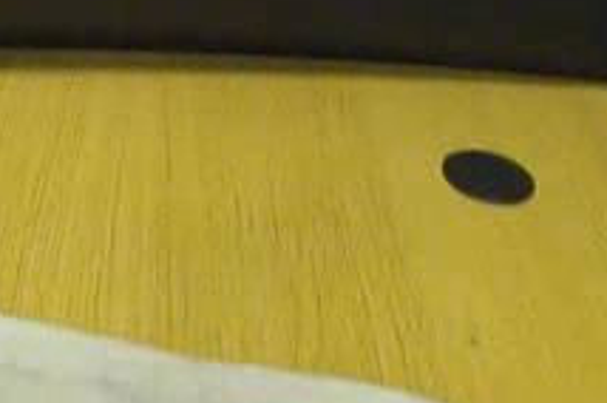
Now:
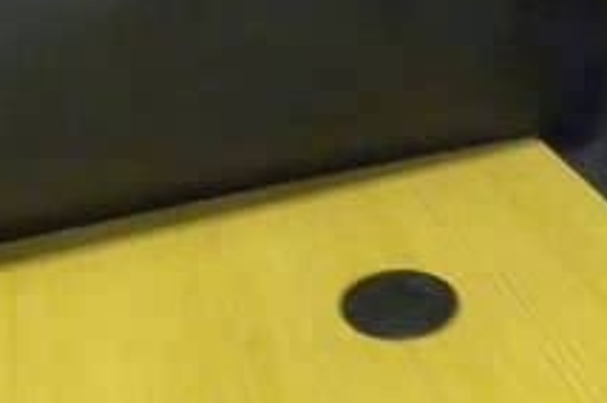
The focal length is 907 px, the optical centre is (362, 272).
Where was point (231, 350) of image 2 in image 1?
[352, 178]
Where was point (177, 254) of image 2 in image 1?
[303, 105]
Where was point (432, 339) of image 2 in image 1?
[513, 210]
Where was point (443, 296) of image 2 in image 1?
[524, 181]
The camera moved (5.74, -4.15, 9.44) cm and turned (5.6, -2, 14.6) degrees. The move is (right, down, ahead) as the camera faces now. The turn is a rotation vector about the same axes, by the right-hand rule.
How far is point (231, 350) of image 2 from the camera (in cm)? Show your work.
In image 1: (352, 178)
Lens distortion: too large to triangulate
Depth ≈ 39.4 cm
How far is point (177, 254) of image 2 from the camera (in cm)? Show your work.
In image 1: (303, 105)
Lens distortion: too large to triangulate
Depth ≈ 46.0 cm
